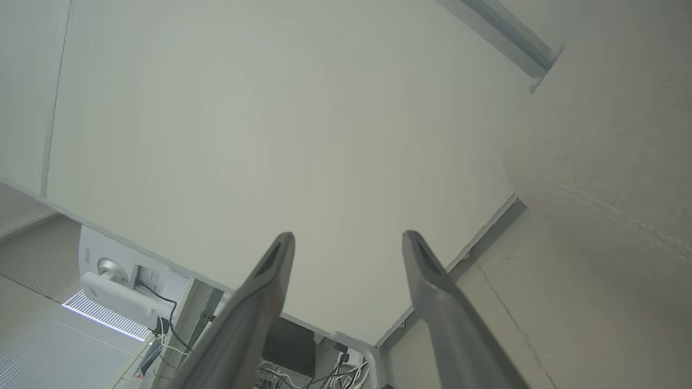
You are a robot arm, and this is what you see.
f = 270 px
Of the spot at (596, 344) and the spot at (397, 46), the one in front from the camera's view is the spot at (596, 344).
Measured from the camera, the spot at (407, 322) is 101.9 cm away.
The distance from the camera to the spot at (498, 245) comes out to 79.8 cm.
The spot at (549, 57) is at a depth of 58.9 cm.
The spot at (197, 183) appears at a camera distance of 73.4 cm.
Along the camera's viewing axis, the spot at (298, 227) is 78.2 cm out.
